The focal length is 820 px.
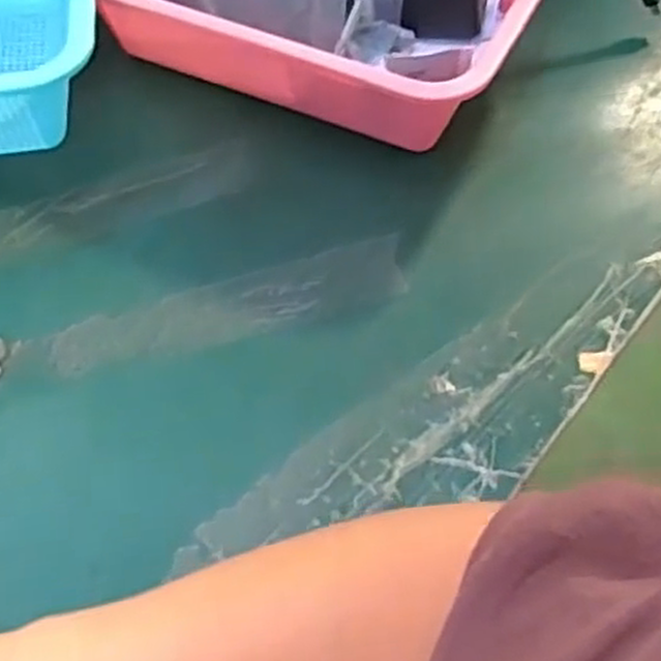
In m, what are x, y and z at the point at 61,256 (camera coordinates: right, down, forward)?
(-0.161, -0.045, 0.493)

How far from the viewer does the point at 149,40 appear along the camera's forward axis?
0.550 meters

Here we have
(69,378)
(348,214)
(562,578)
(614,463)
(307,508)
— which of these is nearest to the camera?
(562,578)

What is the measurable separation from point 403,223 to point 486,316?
8.0cm

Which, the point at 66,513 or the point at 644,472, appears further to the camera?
the point at 644,472

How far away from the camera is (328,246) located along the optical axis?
0.495 metres

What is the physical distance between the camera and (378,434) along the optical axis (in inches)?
16.84

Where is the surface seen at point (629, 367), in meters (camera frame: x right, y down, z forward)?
(0.465, 0.057, 1.289)

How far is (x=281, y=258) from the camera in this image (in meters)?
0.492

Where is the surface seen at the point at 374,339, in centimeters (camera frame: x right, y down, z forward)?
(2.5, 0.5, 45.8)

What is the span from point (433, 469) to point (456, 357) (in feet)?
0.217

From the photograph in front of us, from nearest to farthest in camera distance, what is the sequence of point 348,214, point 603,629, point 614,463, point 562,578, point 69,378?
1. point 603,629
2. point 562,578
3. point 69,378
4. point 348,214
5. point 614,463

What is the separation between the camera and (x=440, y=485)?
1.352ft

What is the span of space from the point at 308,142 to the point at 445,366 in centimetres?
18.7

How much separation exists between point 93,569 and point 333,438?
0.130 metres

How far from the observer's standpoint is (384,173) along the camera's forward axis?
521 mm

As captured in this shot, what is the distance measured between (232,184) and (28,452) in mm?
204

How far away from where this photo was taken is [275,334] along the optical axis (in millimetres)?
461

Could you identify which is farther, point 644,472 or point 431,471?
point 644,472

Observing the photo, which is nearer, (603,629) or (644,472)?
(603,629)

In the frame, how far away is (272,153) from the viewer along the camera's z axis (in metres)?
0.537

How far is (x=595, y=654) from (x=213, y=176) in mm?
374

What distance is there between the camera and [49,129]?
1.423ft
